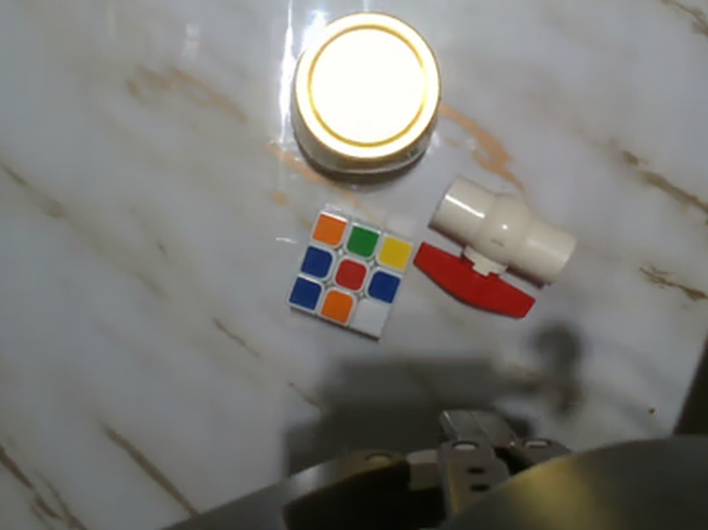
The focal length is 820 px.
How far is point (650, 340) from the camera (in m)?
0.489
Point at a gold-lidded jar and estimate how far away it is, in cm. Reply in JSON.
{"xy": [365, 91], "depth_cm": 39.9}
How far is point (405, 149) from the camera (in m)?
0.410
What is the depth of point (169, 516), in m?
0.499
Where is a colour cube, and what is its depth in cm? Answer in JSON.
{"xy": [358, 256], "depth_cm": 43.6}
